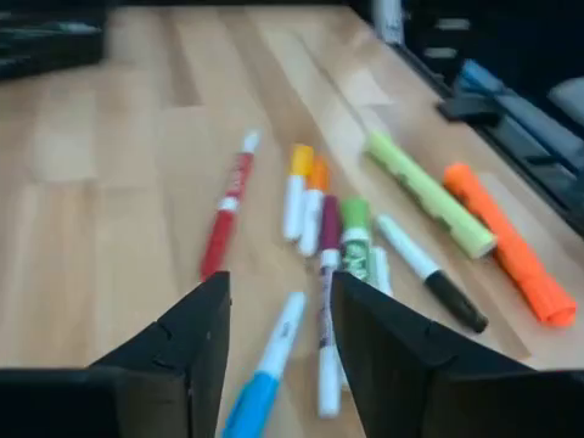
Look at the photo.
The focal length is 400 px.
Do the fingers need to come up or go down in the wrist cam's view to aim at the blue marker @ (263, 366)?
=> down
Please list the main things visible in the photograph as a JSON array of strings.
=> ["markers", "wooden surface", "orange cylindrical object", "light green cylindrical object", "black gripper fingers"]
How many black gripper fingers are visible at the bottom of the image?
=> Two
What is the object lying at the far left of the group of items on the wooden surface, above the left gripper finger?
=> A red marker
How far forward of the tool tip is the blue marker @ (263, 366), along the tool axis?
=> ~2.0 inches
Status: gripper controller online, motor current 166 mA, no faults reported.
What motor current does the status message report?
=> 166 mA
